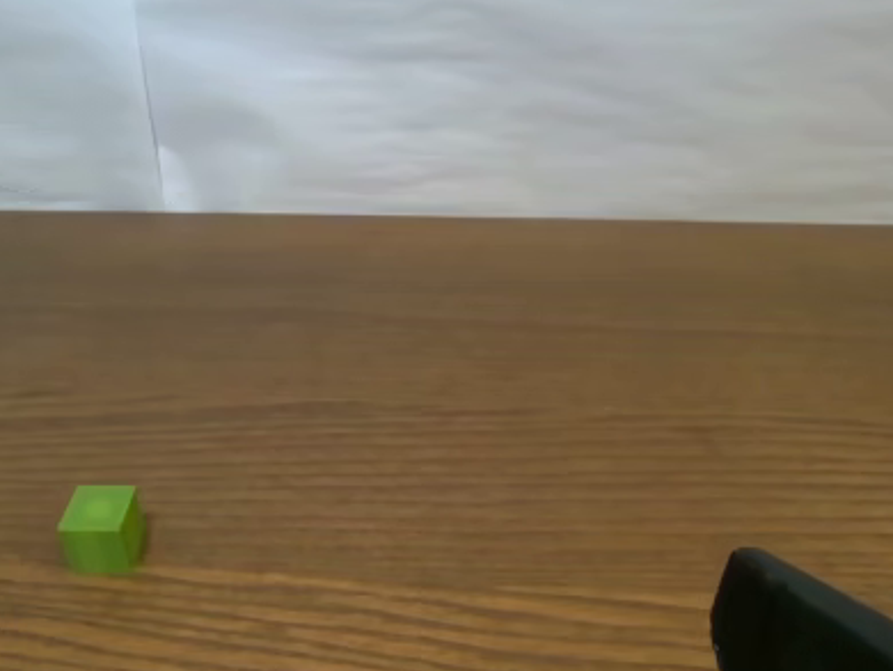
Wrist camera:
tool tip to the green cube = 9.1 inches
